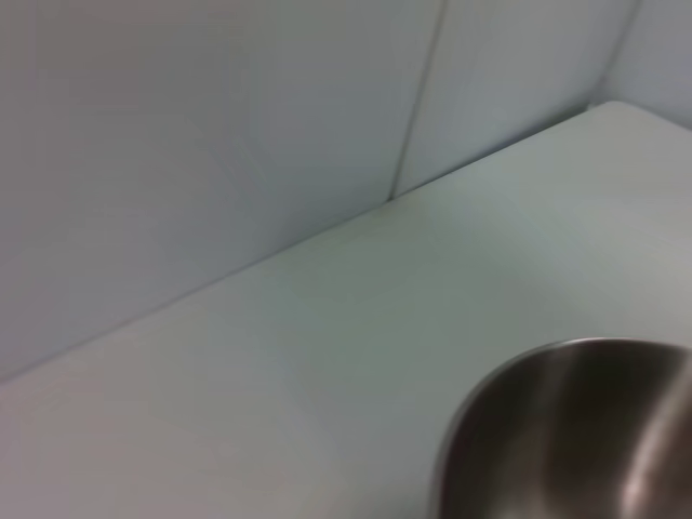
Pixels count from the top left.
### Depth ordering question: the surface at (411, 84) in front of the surface at (140, 222) relative to the camera?
no

### I'd like the distance from the camera to the surface at (633, 161). I need it in cm.
62.8 centimeters

### What's the distance between the surface at (411, 84) and the surface at (135, 24)? I need it in cm.
21.7 centimeters

### In the actual world, the surface at (633, 161) is how far from the surface at (541, 61)? I need it in cm.
13.9 centimeters

